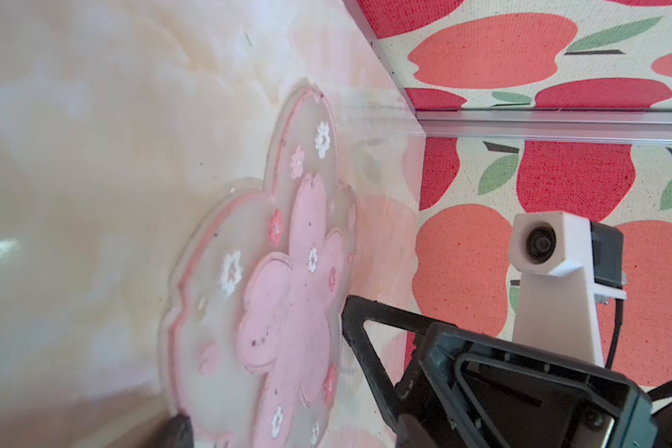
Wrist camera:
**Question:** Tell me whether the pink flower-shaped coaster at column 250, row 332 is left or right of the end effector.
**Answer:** Left.

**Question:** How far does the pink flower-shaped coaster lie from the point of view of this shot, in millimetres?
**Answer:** 127 mm.

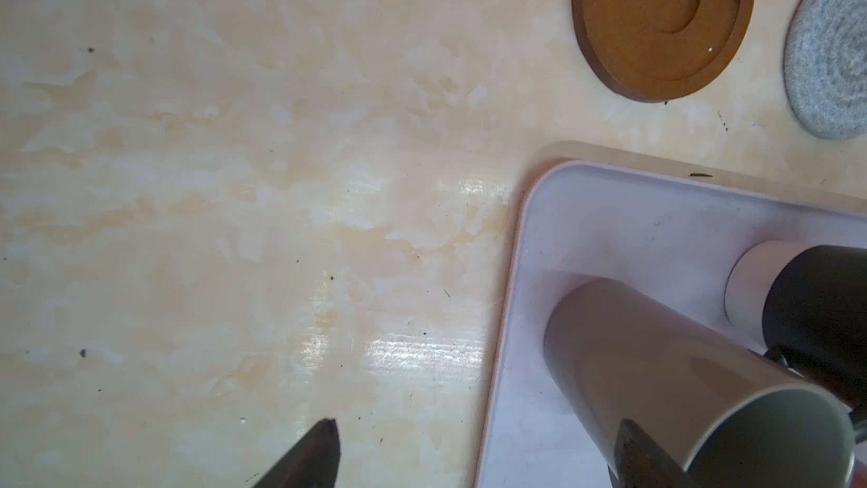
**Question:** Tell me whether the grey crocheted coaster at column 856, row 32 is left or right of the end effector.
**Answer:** Right.

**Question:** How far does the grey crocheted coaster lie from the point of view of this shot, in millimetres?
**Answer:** 228 mm.

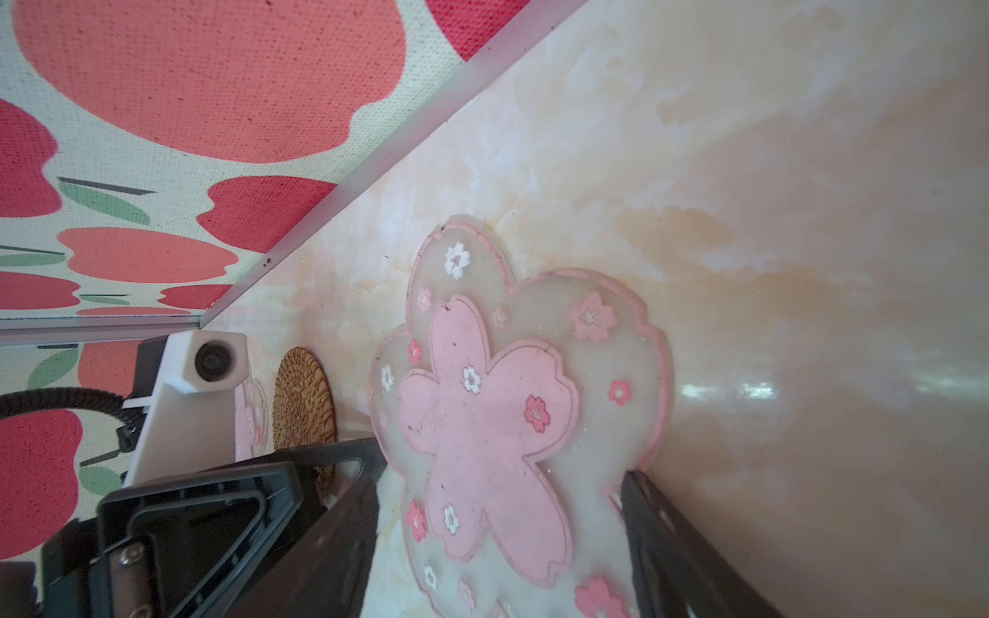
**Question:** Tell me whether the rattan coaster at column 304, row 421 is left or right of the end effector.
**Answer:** Left.

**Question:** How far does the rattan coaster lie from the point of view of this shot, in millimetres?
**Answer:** 242 mm.

